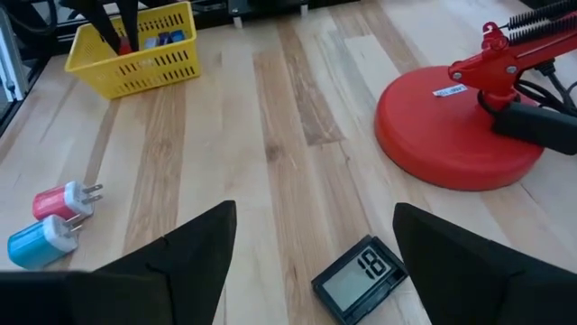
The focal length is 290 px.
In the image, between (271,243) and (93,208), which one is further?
(93,208)

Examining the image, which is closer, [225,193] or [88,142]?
[225,193]

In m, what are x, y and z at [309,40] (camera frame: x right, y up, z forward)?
(0.030, 0.179, 0.422)

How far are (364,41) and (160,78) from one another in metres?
0.278

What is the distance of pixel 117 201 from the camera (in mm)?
281

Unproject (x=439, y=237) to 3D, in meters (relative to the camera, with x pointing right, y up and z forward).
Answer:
(0.041, -0.020, 0.079)

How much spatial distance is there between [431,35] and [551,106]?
0.638 ft

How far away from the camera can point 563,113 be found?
24.5cm

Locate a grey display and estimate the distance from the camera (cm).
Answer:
[361, 281], 20.4 cm

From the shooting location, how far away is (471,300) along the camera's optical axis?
0.222 ft

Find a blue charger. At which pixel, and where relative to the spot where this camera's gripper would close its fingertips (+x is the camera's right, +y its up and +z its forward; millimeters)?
(41, 243), offset (-208, -44, 122)

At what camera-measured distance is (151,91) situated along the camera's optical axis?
385 millimetres

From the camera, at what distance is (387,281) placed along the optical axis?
0.662ft

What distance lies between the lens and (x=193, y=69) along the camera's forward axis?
379mm

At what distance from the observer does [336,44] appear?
406 mm

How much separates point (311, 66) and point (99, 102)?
282 millimetres

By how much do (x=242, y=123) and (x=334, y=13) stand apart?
0.262 meters

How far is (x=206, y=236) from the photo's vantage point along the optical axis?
7.8 cm

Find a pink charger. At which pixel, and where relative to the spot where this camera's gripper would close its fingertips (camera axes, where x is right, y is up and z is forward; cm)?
(63, 201), offset (-20.6, -1.4, 14.2)

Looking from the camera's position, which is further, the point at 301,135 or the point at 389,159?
the point at 301,135
